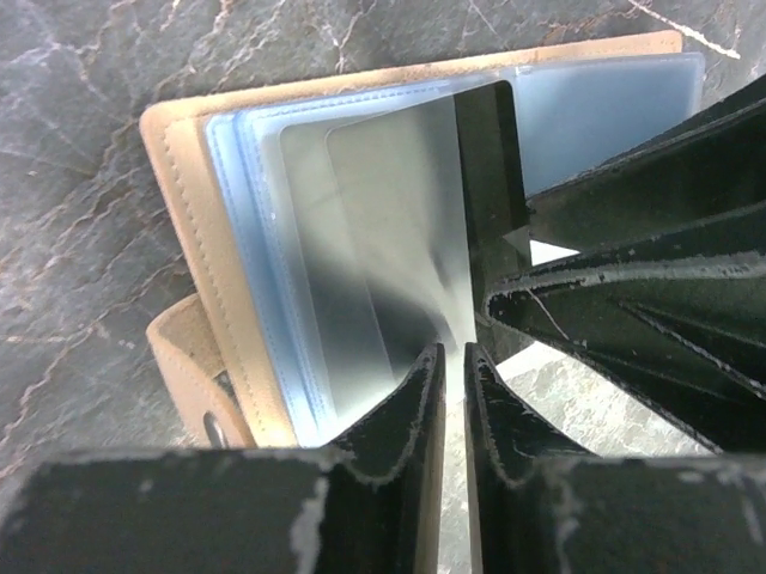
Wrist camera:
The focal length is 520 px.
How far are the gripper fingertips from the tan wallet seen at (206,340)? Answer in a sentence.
Right now, the tan wallet seen at (206,340) is 6 cm from the gripper tips.
